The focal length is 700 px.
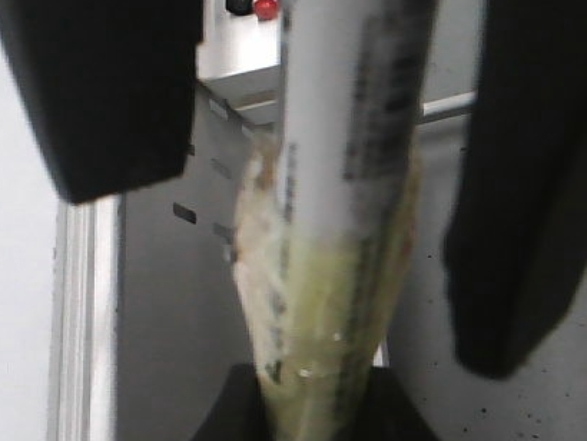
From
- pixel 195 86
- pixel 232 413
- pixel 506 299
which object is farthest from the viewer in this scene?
pixel 195 86

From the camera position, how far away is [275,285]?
9.2 centimetres

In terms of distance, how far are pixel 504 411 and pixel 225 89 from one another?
0.773m

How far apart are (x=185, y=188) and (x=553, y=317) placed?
30.9cm

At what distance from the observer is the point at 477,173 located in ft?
0.223

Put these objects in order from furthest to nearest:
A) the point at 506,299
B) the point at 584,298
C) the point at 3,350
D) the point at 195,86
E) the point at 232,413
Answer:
1. the point at 584,298
2. the point at 3,350
3. the point at 195,86
4. the point at 232,413
5. the point at 506,299

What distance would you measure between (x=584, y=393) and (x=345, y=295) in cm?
99.8

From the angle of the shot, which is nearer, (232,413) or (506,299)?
(506,299)

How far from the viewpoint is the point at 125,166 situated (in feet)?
0.349

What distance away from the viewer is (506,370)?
0.261ft

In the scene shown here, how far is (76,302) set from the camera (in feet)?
0.735

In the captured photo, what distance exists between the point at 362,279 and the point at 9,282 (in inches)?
6.47

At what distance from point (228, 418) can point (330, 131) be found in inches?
1.68

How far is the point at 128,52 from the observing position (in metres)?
0.101

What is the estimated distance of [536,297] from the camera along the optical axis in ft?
0.249

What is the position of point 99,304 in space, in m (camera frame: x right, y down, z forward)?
(-0.061, 0.026, 0.224)

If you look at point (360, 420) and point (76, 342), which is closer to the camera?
point (360, 420)

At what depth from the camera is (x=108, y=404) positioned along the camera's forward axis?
216mm

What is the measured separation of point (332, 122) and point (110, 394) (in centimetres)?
16.9

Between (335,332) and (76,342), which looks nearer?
(335,332)

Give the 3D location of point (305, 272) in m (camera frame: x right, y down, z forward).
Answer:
(0.002, 0.007, 0.089)

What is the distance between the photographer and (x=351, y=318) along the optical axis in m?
0.096

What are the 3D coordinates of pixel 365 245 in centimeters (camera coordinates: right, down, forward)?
(0.9, 0.3, 8.6)
